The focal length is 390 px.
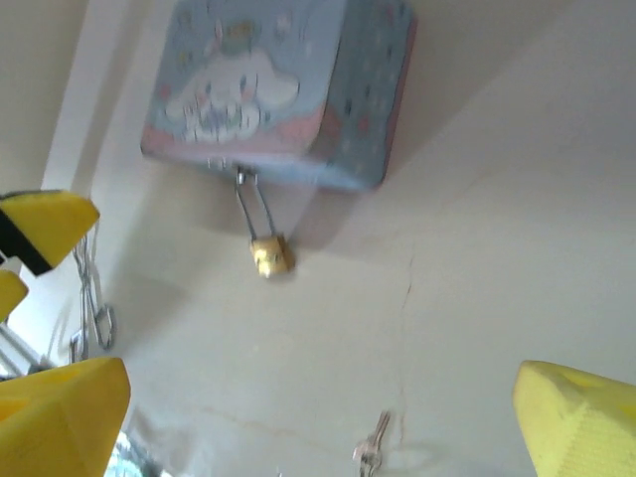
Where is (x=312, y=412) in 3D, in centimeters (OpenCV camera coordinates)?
(-0.1, 11.3, 24.9)

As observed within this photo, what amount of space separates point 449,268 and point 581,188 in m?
0.073

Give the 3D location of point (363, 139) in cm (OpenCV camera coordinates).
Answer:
(2.7, -5.5, 22.1)

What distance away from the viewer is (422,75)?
243mm

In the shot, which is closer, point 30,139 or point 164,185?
point 164,185

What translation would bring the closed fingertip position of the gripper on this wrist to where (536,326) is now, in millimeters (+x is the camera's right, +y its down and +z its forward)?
(103, 8, 89)

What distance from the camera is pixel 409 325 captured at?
220mm

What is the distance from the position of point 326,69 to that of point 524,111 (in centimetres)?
10.6

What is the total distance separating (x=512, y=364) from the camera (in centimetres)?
18.6

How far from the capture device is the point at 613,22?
18.6 cm

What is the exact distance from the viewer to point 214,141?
0.785 ft

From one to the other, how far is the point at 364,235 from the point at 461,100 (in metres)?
0.098

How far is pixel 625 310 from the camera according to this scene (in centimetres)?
16.4

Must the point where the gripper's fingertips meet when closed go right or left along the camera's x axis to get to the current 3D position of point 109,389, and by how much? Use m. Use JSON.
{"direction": "left", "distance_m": 0.048}

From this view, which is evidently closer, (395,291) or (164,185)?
(395,291)

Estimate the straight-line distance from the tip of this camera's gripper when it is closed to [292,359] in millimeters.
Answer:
180

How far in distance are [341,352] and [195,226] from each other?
7.56 inches

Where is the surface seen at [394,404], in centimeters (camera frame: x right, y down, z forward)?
(4.4, 9.4, 21.8)

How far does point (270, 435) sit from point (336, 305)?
103mm

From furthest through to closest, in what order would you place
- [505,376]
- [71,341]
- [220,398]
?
[71,341], [220,398], [505,376]

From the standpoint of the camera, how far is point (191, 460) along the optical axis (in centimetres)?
30.9

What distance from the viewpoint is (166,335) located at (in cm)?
35.9

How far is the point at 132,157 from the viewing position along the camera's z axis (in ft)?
1.518

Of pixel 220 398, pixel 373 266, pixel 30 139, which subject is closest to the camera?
pixel 373 266

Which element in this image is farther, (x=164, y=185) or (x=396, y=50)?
(x=164, y=185)

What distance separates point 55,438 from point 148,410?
1.077ft

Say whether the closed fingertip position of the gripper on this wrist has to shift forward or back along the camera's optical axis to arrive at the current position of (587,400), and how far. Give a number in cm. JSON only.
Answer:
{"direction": "back", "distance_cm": 2.3}
